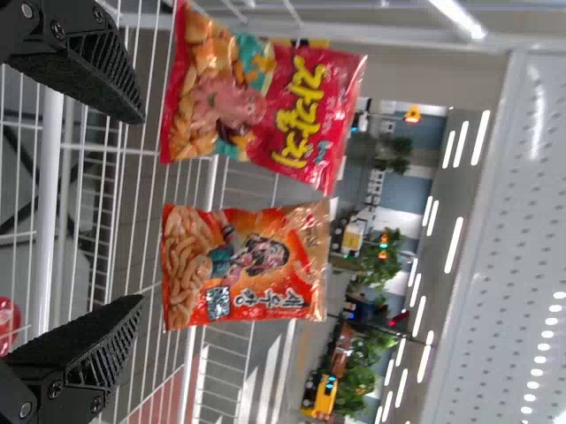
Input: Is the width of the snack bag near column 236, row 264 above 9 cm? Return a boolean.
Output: True
